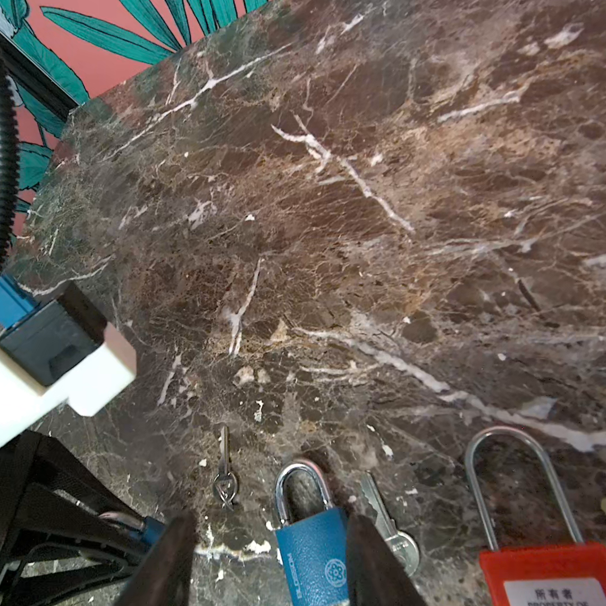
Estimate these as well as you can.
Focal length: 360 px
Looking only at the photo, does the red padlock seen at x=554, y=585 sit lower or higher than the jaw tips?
lower
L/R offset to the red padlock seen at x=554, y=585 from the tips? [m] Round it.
0.10 to the right
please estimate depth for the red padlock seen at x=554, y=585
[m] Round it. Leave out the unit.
0.12
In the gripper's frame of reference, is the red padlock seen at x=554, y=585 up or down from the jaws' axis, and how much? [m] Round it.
0.04 down
